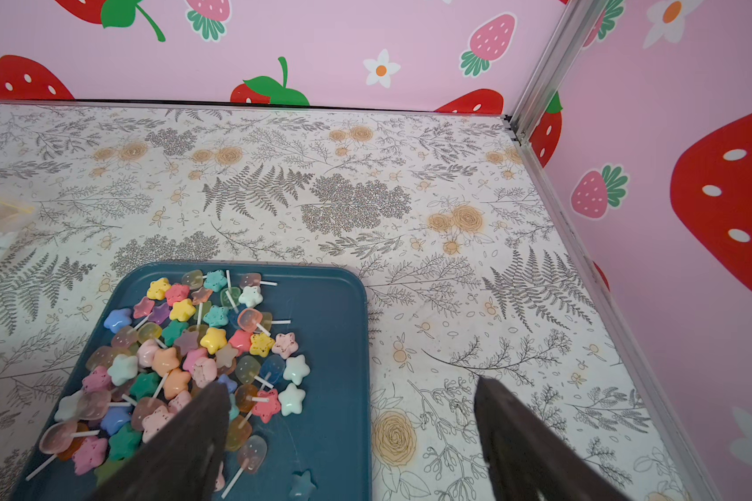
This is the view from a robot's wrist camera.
What's the camera's distance to the dark blue tray at (319, 441)? A rough figure will do. Close to 257 mm.
Looking through the gripper camera, what's the vertical distance between the gripper's aim line and the dark blue tray at (319, 441)? A rough figure will do. A correction of 179 mm down.
Should the end effector go left or right so it's aligned with the dark blue tray at (319, 441)? That's left.
